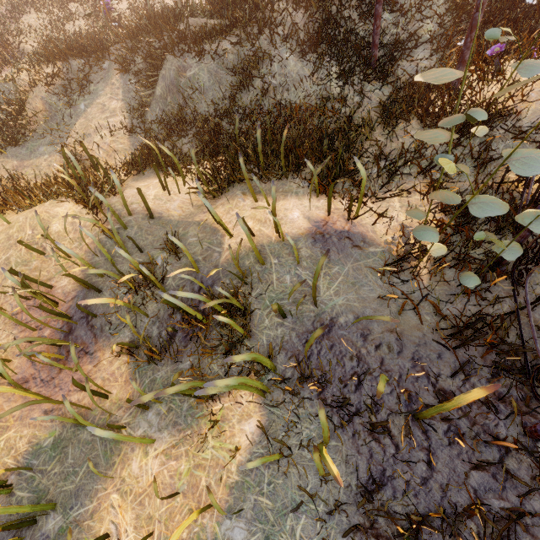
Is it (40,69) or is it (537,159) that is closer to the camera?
(537,159)

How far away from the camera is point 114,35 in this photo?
8555 mm

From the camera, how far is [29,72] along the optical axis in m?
8.68

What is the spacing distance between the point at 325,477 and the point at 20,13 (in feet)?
62.4

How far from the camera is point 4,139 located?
27.0ft

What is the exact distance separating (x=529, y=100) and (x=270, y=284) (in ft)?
19.7

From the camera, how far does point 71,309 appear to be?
4.59 meters

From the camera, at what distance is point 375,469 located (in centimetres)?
268

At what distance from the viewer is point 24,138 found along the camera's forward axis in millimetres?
8234

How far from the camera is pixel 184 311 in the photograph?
4094 millimetres

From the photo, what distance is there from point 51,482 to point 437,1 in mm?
11945

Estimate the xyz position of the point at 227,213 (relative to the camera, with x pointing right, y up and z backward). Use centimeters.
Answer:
(-84, 111, -532)

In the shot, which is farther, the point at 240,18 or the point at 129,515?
the point at 240,18

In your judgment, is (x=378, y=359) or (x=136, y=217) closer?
(x=378, y=359)

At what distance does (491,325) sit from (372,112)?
17.5 feet

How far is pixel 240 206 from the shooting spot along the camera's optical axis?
17.4ft

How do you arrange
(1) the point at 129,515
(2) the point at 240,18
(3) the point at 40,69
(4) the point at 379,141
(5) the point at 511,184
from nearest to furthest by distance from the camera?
(1) the point at 129,515 < (5) the point at 511,184 < (4) the point at 379,141 < (2) the point at 240,18 < (3) the point at 40,69

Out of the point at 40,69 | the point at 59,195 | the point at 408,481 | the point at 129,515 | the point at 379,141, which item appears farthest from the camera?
the point at 40,69

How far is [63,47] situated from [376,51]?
9157 mm

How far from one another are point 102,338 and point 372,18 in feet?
31.4

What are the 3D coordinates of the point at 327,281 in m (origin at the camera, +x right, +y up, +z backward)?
(0.83, -0.16, -3.88)

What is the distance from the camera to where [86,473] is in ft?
10.6

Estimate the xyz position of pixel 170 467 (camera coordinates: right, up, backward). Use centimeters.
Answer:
(-114, -227, -309)
